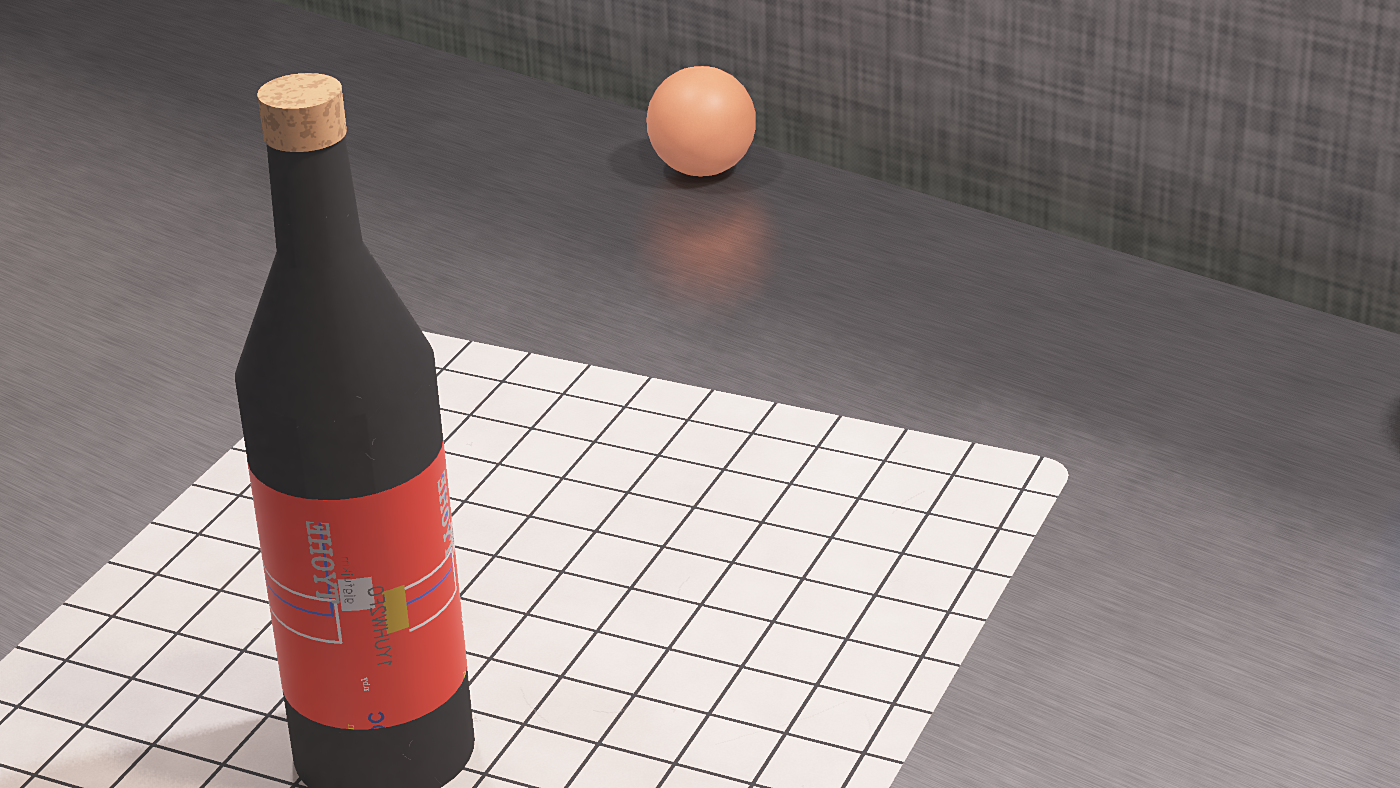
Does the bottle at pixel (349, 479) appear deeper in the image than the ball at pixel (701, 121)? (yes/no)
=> no
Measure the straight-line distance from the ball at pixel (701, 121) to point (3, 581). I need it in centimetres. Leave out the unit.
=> 49.6
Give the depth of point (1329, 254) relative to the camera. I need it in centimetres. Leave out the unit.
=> 140.4
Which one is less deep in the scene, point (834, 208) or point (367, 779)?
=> point (367, 779)
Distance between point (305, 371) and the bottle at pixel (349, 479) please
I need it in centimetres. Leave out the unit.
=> 4.6
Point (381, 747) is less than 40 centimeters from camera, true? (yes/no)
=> no
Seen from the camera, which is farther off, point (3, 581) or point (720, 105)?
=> point (720, 105)
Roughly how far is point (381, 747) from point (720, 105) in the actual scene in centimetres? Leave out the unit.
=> 56.2
